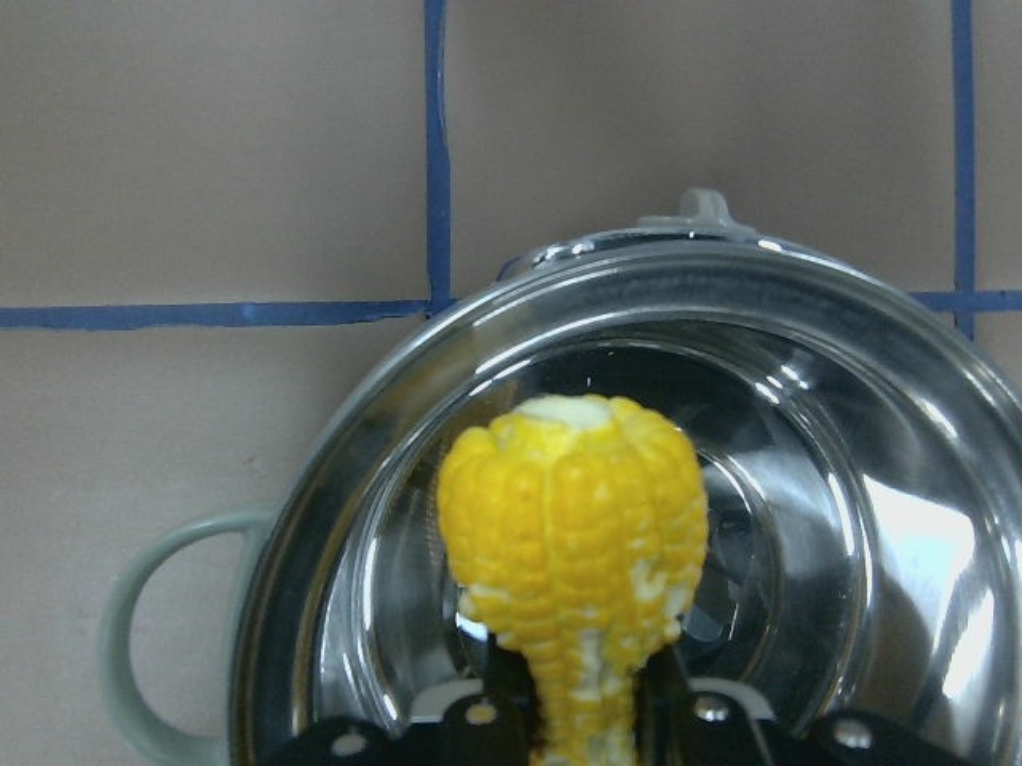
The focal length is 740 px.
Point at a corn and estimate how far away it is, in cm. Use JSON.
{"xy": [572, 501], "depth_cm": 13.0}
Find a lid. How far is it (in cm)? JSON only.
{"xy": [856, 434], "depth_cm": 23.3}
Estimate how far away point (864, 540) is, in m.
0.25
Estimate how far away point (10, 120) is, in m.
0.29
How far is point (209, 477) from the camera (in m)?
0.30
